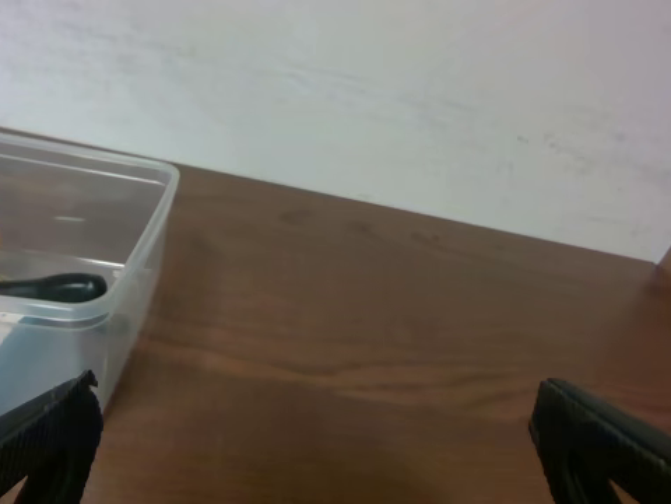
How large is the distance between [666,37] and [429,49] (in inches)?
10.73

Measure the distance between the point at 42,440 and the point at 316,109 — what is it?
531mm

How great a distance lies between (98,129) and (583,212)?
66.6cm

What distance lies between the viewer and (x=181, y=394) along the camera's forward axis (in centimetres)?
29.4

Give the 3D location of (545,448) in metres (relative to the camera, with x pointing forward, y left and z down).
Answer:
(0.093, -0.042, 0.039)

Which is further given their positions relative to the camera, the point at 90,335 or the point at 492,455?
the point at 492,455

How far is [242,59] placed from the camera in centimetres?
52.8

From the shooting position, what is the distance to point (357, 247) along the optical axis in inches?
20.59

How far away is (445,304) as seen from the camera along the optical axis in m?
0.465

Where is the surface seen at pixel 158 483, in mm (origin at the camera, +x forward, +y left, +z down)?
(241, 96, 126)

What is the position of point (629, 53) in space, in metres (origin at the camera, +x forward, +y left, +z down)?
(0.547, -0.346, -0.233)

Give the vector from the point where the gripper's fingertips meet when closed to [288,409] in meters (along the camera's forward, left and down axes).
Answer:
(0.210, 0.027, 0.072)

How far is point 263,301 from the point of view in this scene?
398 mm

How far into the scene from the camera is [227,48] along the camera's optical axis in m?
0.521

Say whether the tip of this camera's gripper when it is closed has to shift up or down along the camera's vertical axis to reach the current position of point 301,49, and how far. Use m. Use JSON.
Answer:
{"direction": "up", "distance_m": 0.270}

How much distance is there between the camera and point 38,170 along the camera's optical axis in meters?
0.335

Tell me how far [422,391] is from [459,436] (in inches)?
1.65

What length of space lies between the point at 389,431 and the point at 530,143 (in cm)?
44.5

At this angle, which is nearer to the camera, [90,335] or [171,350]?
[90,335]

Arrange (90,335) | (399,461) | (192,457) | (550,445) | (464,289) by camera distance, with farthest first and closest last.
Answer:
(464,289) → (399,461) → (192,457) → (90,335) → (550,445)

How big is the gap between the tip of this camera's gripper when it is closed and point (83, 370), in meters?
0.191

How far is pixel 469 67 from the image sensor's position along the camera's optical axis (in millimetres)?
545

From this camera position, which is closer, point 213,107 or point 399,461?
point 399,461

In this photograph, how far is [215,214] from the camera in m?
0.511

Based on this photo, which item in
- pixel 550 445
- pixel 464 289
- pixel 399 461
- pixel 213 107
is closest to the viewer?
pixel 550 445

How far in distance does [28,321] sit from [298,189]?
1.457 feet

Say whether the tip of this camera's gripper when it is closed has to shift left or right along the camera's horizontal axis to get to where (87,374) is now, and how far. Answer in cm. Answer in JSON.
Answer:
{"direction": "left", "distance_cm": 12.6}
